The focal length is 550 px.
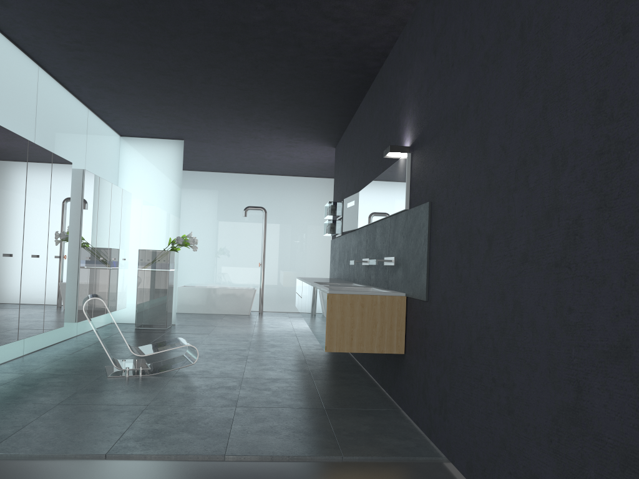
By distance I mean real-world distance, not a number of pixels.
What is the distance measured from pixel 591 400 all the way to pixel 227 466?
2.33 metres

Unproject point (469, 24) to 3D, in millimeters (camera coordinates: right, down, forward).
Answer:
(1016, -1541, 3746)

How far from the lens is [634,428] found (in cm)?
192

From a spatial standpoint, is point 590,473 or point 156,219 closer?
point 590,473

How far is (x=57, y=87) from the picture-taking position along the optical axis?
785 centimetres

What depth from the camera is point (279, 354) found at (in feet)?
26.3

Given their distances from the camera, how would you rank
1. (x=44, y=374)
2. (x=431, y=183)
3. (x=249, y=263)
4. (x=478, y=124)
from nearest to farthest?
1. (x=478, y=124)
2. (x=431, y=183)
3. (x=44, y=374)
4. (x=249, y=263)

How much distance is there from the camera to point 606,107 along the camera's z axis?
2157 millimetres

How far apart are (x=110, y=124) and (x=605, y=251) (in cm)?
984

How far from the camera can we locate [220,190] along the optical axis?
49.7 ft

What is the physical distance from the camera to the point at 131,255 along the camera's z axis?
1115cm

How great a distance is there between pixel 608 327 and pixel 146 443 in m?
3.13

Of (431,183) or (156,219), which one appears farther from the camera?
(156,219)

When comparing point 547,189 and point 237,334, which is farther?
point 237,334

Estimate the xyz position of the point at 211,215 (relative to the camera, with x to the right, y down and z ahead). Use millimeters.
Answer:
(-2957, -986, 15112)

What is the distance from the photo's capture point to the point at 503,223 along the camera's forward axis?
120 inches

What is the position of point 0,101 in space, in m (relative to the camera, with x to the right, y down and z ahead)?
(-3.61, -1.69, 6.27)

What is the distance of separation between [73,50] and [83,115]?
249 cm

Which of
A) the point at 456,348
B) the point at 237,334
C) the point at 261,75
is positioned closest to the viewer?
the point at 456,348

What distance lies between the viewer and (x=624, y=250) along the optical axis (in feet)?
6.60

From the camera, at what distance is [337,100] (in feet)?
27.0

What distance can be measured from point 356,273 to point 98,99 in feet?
16.0

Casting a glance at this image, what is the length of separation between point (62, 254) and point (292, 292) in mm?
8486
